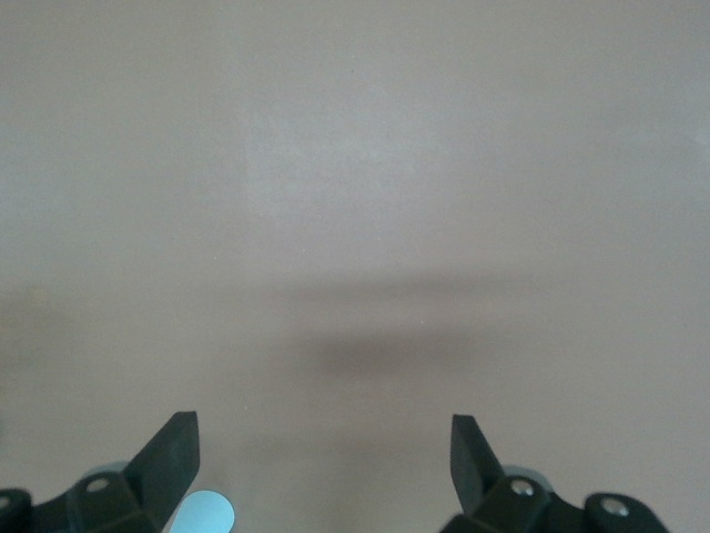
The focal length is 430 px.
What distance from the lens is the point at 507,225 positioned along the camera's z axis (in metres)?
0.526

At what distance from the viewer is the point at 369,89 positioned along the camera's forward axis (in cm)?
50.7

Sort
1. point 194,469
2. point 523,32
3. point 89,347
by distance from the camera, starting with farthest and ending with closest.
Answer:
point 89,347, point 523,32, point 194,469

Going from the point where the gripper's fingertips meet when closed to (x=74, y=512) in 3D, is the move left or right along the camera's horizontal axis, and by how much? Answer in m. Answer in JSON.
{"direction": "left", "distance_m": 0.054}

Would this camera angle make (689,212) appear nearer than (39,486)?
Yes

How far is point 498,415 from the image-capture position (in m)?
0.559

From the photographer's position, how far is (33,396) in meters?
0.564

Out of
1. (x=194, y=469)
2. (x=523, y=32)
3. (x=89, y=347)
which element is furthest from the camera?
(x=89, y=347)

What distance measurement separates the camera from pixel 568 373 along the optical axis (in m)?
0.549

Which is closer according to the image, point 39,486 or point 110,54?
point 110,54

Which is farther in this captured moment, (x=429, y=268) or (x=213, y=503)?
(x=213, y=503)

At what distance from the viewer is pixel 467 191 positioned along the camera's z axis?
52.1 centimetres

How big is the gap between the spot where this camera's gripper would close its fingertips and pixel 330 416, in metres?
0.422

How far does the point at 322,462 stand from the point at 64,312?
388 mm

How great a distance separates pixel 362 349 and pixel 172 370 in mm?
249

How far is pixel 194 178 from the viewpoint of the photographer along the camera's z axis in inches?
20.62

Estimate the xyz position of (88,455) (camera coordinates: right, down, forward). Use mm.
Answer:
(-365, 254, 575)

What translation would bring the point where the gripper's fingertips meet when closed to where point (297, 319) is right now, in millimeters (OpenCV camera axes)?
(-65, 5, 382)

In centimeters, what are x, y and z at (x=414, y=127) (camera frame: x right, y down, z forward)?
(6.8, -16.9, 51.2)

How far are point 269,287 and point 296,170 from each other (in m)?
0.148

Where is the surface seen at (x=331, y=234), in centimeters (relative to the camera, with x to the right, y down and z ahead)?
(-3.3, -4.1, 53.1)

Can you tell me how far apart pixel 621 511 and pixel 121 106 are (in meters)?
0.597

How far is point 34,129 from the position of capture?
51.8cm

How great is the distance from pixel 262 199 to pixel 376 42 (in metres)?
0.229

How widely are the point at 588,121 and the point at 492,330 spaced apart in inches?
10.90

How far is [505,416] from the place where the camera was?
1.833 ft

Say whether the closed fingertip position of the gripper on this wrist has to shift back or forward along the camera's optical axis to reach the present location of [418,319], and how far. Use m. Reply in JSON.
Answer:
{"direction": "forward", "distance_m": 0.379}
